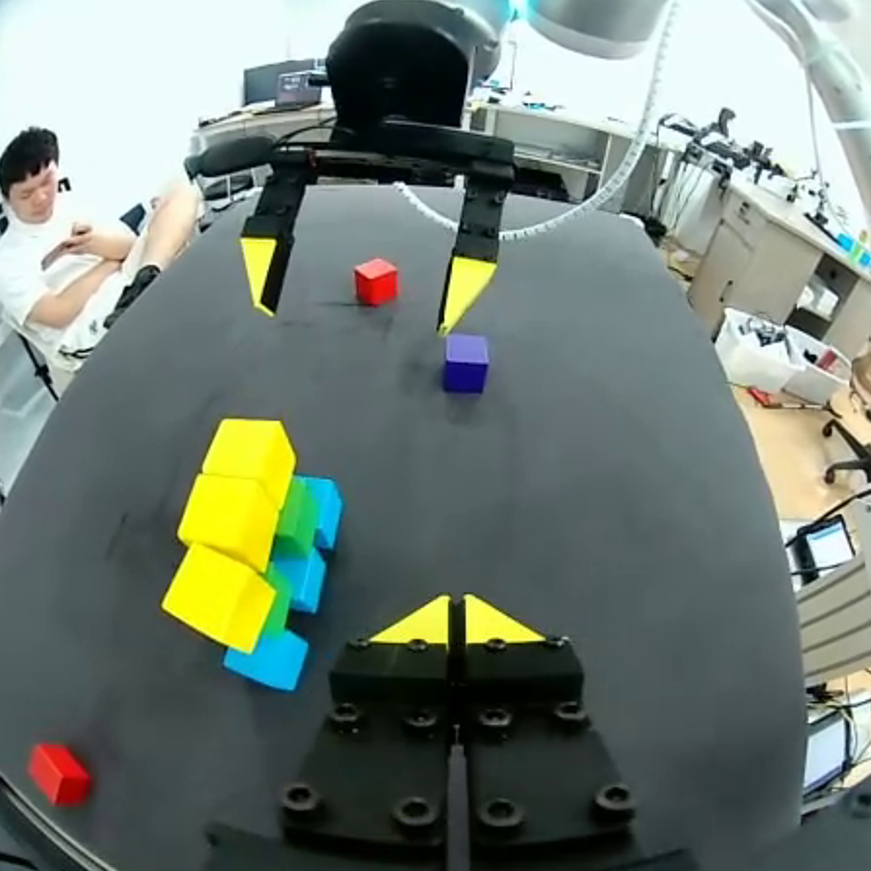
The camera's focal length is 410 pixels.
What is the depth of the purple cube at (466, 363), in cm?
30.8
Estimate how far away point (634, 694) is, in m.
0.186
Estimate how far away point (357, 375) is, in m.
0.314
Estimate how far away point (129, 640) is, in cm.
17.4
